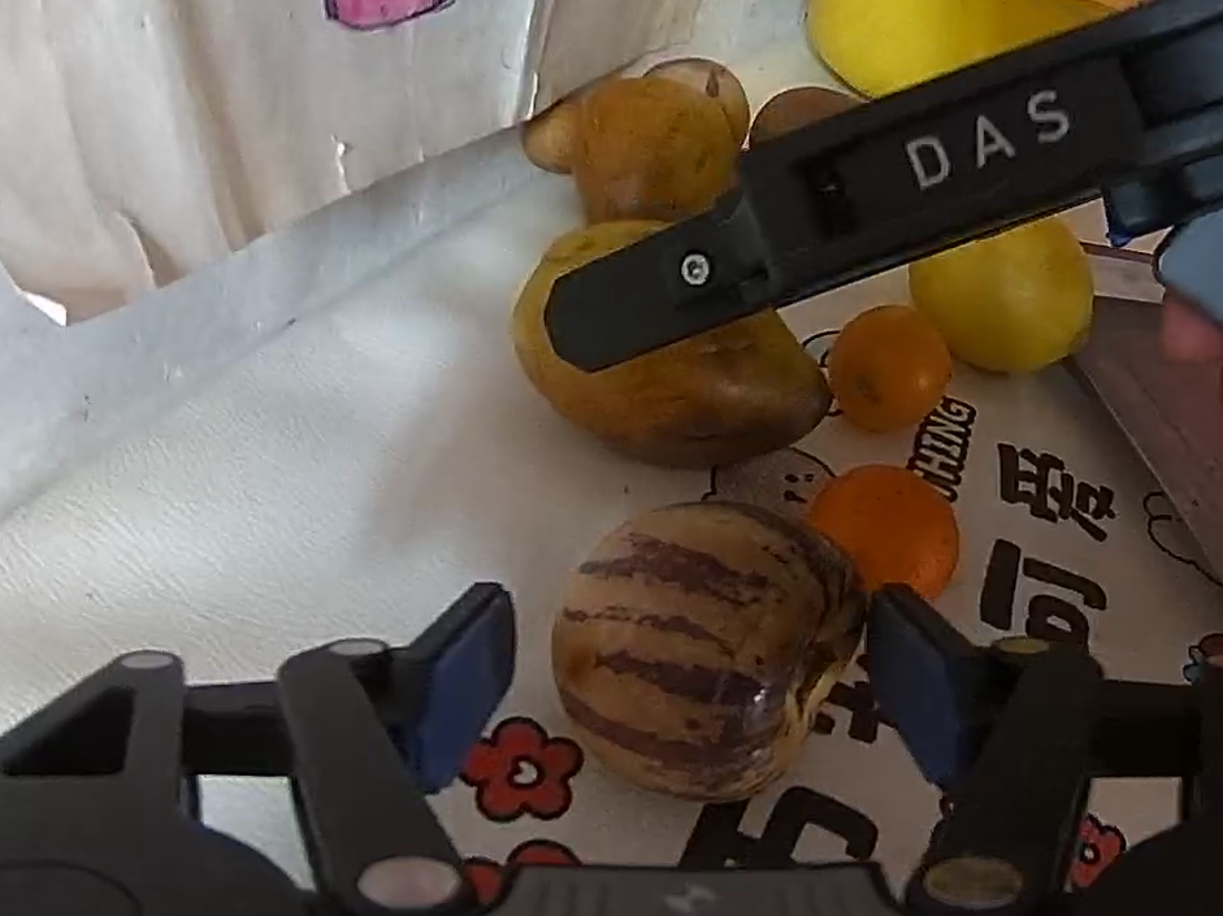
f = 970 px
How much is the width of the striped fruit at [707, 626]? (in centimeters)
4.2cm wide.

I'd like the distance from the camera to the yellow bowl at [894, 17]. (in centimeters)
It's roughly 44.5cm from the lens.

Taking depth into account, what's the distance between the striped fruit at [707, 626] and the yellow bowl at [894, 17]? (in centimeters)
Straight line: 38.8cm.

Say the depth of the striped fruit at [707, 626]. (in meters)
Close to 0.133m.

